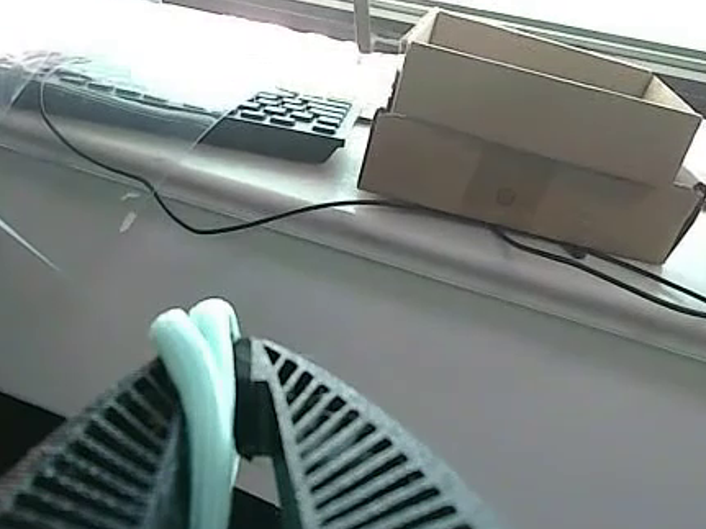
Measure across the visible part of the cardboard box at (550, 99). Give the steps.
True span ≈ 15.5 cm
Endpoints: (406, 58), (691, 140)
Span in pixels = √((691 − 406)² + (140 − 58)²) = 297 px
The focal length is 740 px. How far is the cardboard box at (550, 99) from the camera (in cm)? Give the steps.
Distance from the camera = focal length × true span ÷ span in pixels = 740 × 15.5 ÷ 297 = 38.6 cm
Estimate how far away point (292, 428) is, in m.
0.107
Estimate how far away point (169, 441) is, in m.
0.105
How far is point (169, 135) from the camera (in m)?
0.510
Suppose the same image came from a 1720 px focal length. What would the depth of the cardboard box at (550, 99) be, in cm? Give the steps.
Distance from the camera = focal length × true span ÷ span in pixels = 1720 × 15.5 ÷ 297 = 89.8 cm
